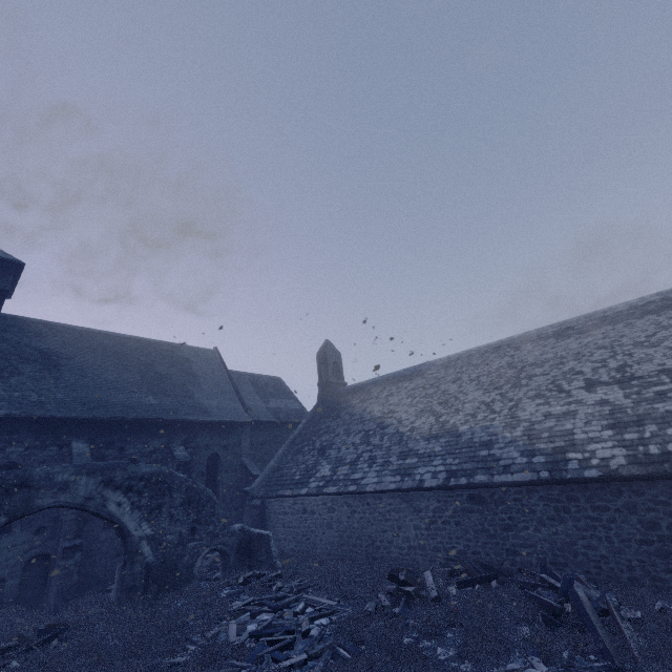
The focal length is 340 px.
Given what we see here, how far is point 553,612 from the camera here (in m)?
7.19

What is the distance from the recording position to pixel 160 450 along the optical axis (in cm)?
1741

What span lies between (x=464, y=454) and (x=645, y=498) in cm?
493

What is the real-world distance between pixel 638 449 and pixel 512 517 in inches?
152

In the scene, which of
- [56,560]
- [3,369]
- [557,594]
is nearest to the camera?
[557,594]

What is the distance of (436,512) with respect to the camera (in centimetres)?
1174

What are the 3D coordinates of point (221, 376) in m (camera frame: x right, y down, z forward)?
(-8.20, 2.88, 23.95)

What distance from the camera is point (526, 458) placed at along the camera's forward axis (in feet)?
34.9

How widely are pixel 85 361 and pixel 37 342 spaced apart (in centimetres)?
235

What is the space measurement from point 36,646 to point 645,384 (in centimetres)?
1844

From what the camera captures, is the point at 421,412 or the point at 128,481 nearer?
the point at 128,481

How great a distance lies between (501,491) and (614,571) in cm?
296

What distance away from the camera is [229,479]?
1961 centimetres

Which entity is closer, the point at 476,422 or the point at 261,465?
the point at 476,422

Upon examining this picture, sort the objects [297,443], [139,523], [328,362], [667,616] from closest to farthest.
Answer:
[667,616] → [139,523] → [297,443] → [328,362]

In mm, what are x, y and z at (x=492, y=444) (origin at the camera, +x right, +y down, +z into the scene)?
(5548, 3841, 11875)

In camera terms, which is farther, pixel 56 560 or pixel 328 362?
pixel 328 362

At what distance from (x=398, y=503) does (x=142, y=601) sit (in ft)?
30.6

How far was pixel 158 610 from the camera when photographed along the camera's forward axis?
10.2 metres

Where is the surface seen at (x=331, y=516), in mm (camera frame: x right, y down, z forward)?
(-208, 7922, 14781)

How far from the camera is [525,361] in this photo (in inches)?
593

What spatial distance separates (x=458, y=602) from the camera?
326 inches

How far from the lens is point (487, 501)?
10.7 m
